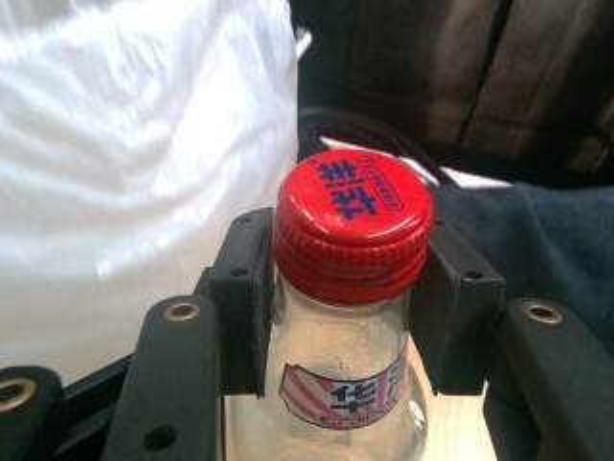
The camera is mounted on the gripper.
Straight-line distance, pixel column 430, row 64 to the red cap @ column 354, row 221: 116.6 centimeters.
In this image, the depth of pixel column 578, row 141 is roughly 113.2 centimeters.
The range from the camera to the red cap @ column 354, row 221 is 7.8 centimeters.
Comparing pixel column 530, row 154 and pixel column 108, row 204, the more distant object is pixel column 530, row 154.
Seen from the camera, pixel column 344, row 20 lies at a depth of 110.1 centimeters.
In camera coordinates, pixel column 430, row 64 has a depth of 110.9 centimeters.
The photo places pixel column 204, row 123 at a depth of 14.4 centimeters.
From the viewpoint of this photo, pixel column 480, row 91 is 111.6 centimeters away.
